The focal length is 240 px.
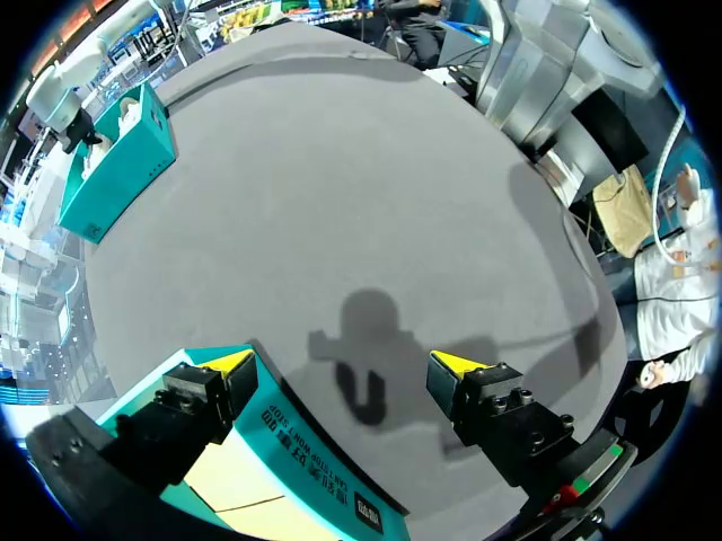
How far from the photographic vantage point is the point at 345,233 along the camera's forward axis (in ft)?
1.047

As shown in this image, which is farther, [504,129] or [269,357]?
[504,129]

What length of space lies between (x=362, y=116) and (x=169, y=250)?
0.414 m

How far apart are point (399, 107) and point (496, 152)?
0.694 ft

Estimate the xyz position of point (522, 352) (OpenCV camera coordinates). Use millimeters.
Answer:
(257, 126, 281)

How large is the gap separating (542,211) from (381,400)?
430 millimetres

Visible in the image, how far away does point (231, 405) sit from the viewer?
2.92 inches

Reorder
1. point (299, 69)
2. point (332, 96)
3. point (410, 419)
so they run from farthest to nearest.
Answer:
point (299, 69), point (332, 96), point (410, 419)

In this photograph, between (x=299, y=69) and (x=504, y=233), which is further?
(x=299, y=69)

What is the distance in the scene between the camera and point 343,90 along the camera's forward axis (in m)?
0.400

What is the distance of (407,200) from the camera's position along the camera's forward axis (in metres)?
0.334

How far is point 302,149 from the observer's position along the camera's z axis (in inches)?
13.99

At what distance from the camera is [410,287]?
30.3 cm

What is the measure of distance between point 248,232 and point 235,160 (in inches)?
6.04

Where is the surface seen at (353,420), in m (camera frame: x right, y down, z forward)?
(0.000, 0.192, 0.260)

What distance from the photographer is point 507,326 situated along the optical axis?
0.955 feet

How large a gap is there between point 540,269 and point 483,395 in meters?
0.372

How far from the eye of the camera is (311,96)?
39.4 centimetres

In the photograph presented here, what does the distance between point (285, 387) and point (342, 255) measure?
0.188m

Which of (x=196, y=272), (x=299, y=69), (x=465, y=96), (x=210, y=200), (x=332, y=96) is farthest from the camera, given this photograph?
(x=465, y=96)

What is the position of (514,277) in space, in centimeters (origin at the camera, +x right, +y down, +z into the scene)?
(24.9, 1.2, 30.8)

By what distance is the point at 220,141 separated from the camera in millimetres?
365

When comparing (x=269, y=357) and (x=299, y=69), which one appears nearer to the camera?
(x=269, y=357)
